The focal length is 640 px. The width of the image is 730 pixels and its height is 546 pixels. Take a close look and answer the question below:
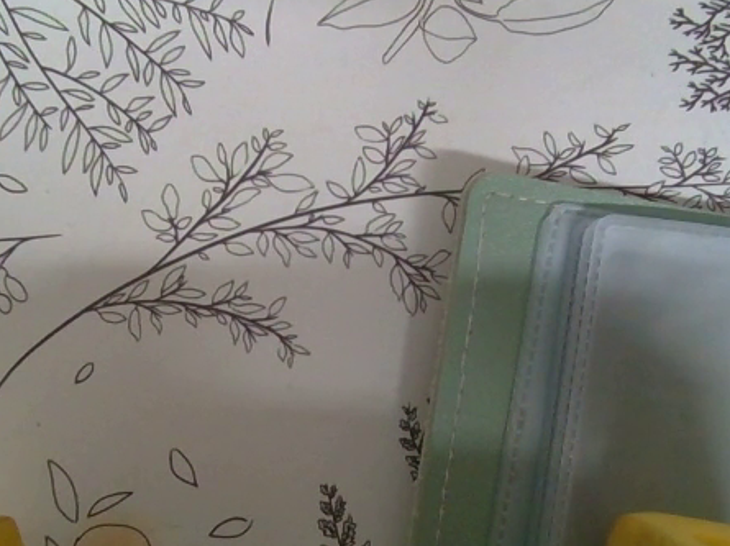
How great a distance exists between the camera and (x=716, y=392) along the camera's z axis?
0.314 ft

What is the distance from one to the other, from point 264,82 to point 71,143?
3.4 centimetres

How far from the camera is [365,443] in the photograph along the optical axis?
0.102 m

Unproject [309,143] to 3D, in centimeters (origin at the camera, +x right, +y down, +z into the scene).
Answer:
(-0.9, -2.1, 10.7)

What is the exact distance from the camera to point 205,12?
10.9 centimetres

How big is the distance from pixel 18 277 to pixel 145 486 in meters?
0.040

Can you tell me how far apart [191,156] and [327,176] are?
0.023 meters

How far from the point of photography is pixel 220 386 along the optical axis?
0.333 ft

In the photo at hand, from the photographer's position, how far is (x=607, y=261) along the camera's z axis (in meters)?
0.097

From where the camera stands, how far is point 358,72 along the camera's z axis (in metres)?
0.109

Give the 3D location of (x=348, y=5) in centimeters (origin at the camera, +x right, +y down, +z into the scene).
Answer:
(-0.3, -4.5, 11.1)

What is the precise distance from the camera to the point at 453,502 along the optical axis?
99 mm

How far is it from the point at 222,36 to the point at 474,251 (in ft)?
0.182

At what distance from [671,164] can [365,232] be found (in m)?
0.053

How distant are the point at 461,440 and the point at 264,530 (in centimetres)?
3.4

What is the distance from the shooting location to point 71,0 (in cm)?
10.8

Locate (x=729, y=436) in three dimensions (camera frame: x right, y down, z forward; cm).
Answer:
(5.4, 2.4, 9.5)

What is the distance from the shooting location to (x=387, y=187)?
10.7 cm
